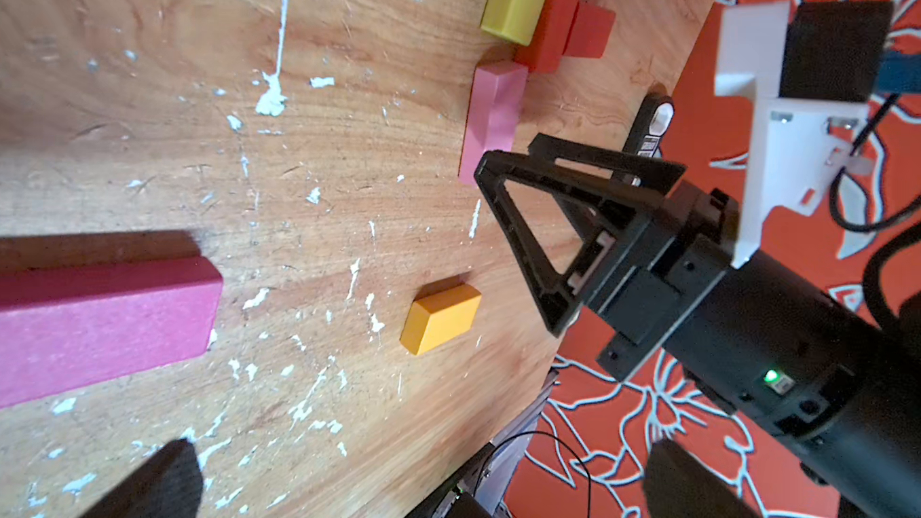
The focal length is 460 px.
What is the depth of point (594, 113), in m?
0.382
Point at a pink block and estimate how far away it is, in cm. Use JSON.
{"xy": [70, 328], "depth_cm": 11.6}
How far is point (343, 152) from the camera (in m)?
0.184
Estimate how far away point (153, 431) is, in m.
0.168
